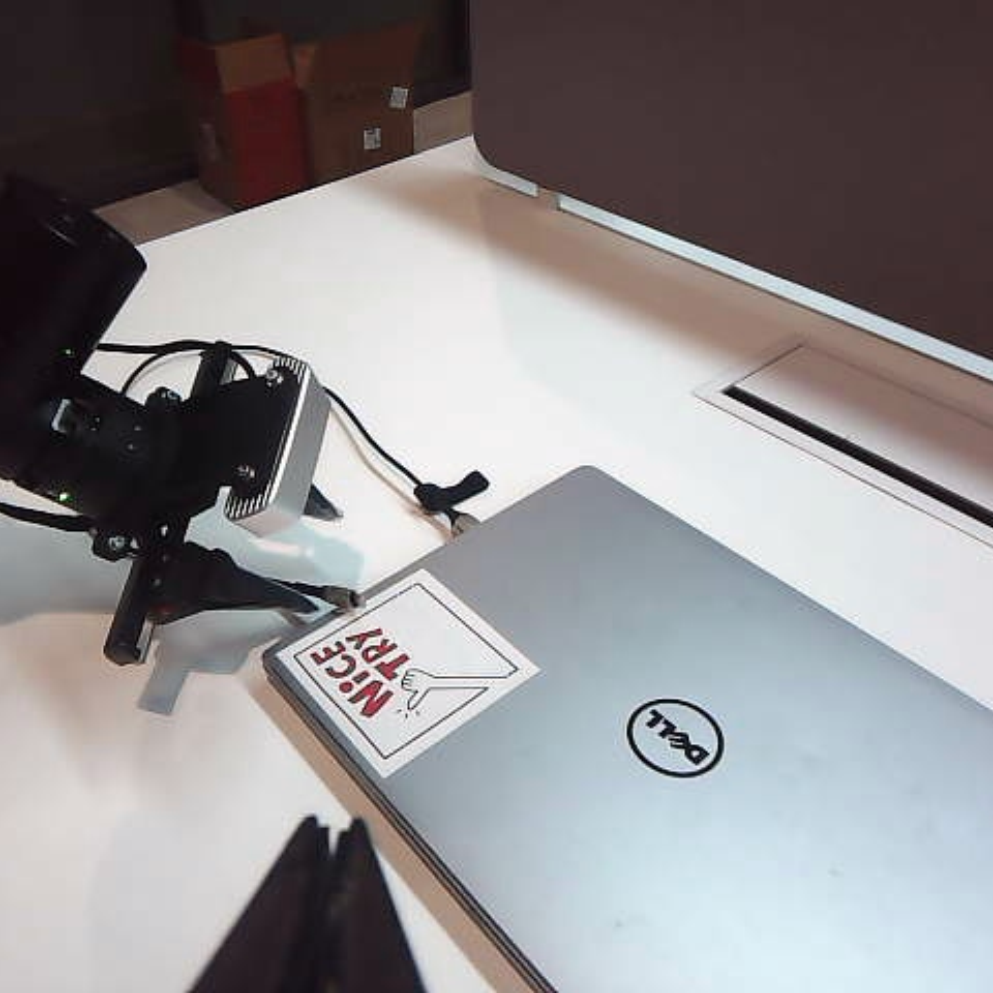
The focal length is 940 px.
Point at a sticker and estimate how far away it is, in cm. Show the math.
Location: (404, 671)
Edge pixels: (329, 716), (474, 615)
Size in the image = √((474 - 329)² + (716 - 615)²) = 177 px
Actual size ≈ 8.8 cm
Depth = focal length × actual size / size in the image = 940 × 8.8 / 177 = 46.7 cm
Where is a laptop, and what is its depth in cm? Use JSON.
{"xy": [745, 766], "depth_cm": 39.4}
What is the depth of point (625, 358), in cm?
68.6
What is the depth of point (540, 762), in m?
0.40
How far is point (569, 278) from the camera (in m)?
0.79
